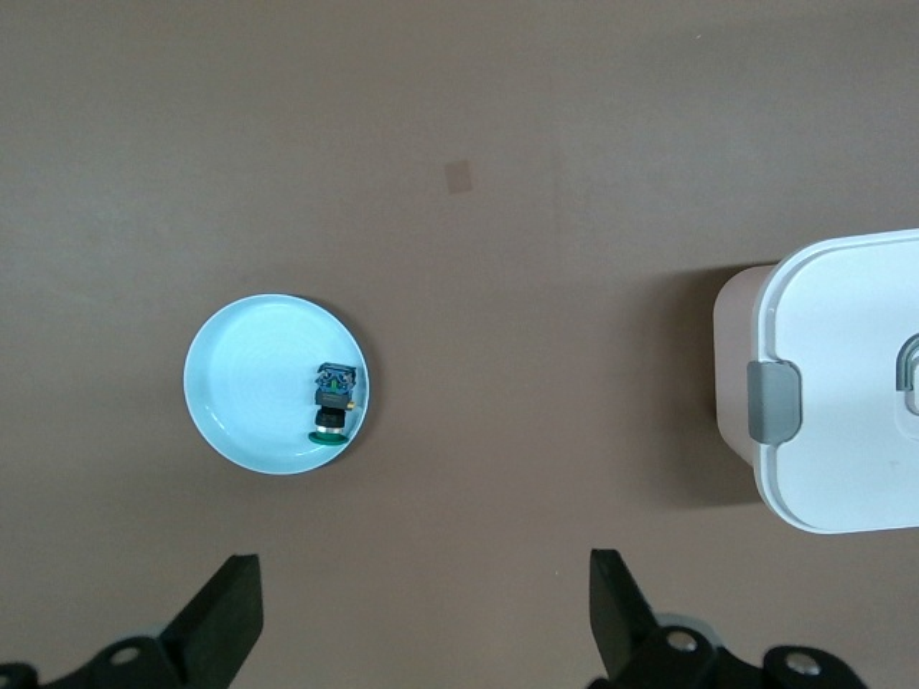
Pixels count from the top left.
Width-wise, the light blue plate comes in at 18.4 centimeters.
